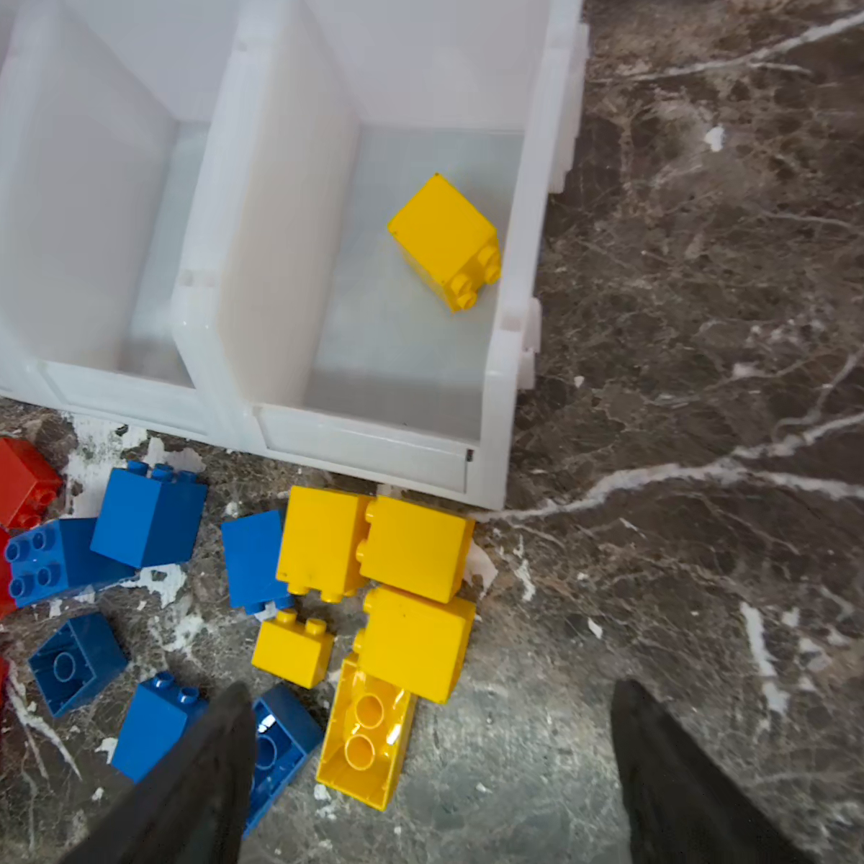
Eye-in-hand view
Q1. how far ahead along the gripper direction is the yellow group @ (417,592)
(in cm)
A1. Around 8.5 cm

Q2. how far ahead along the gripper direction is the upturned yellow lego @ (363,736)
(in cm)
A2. Around 6.6 cm

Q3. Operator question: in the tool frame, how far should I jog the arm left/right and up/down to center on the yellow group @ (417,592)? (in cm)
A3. Left 0.3 cm / down 5.3 cm

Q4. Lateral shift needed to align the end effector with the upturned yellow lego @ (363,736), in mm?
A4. Left 26 mm

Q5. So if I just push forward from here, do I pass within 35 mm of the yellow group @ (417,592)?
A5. No

